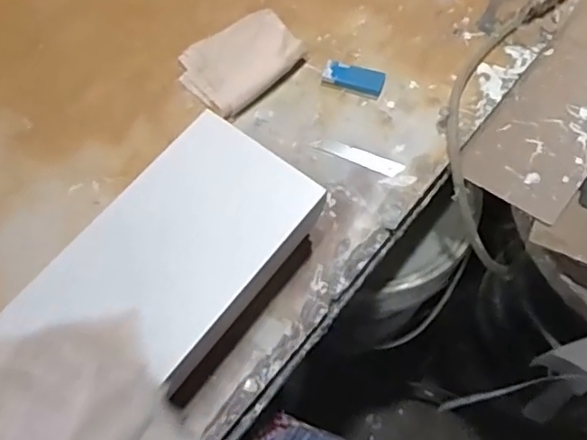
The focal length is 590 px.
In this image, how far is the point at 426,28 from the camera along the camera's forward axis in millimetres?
711

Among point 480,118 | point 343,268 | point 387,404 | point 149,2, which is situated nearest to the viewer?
point 343,268

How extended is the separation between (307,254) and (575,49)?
0.410 metres

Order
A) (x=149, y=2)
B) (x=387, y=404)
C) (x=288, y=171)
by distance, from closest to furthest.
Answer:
(x=288, y=171)
(x=149, y=2)
(x=387, y=404)

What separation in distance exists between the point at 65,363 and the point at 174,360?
3.19 inches

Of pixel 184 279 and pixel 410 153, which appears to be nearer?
pixel 184 279

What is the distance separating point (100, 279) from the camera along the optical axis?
489mm

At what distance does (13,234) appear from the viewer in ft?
1.962

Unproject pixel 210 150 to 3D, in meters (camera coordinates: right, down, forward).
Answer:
(-0.075, -0.063, 0.527)

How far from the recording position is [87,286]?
485 millimetres

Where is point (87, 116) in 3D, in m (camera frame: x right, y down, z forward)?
(-0.238, -0.119, 0.665)

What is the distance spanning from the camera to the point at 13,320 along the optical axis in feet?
1.540

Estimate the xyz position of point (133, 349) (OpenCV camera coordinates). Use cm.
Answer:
(-12.6, 10.2, 46.6)

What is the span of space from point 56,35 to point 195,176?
0.331 meters

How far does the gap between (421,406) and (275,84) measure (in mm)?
874

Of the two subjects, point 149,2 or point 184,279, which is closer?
point 184,279

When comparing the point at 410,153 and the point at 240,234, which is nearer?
the point at 240,234

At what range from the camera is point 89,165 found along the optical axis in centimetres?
63.7

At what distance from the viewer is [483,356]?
0.970m

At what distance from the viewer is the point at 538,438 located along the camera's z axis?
4.011 ft

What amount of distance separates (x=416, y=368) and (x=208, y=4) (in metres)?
0.868

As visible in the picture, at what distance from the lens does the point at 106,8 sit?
2.373 ft

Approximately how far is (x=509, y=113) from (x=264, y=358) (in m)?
0.384
